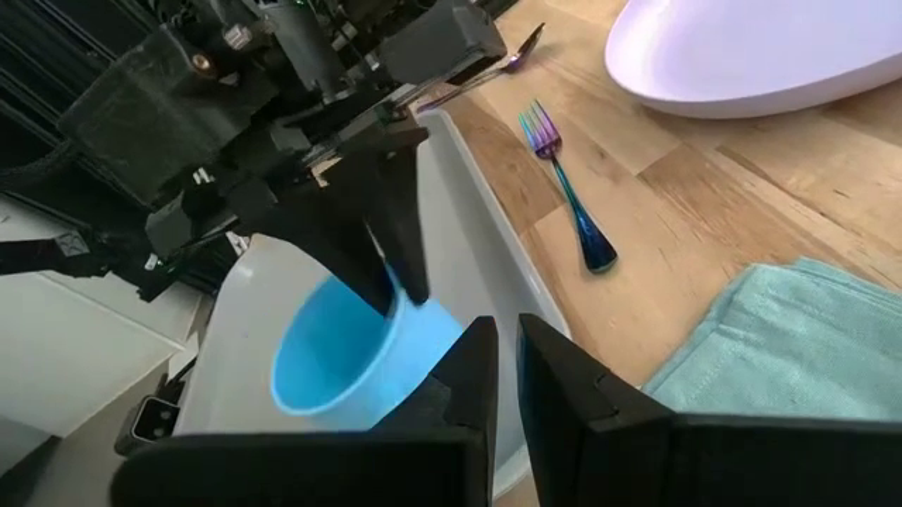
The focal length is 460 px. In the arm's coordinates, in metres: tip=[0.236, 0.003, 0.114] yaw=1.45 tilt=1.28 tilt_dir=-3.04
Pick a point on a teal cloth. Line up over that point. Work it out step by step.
Teal cloth: pixel (791, 352)
Where the gripper would land: (681, 500)
Gap right in the picture ≈ 0.061 m
Gap up in the picture ≈ 0.041 m
Picture right, in the arm's axes = (cos(yaw), sin(yaw)) = (cos(1.45), sin(1.45)) = (0.121, 0.993)
Picture up, in the arm's axes = (-sin(yaw), cos(yaw)) = (-0.993, 0.121)
Move = gap right × picture right + gap up × picture up = 0.061 × (0.121, 0.993) + 0.041 × (-0.993, 0.121) = (-0.033, 0.066) m
Target = tip + move = (0.236, 0.003) + (-0.033, 0.066) = (0.203, 0.069) m
Length of the move = √((-0.033)² + 0.066²) = 0.074 m
Lined up to begin with (within 0.02 m)? 0.074 ≥ 0.02, so no
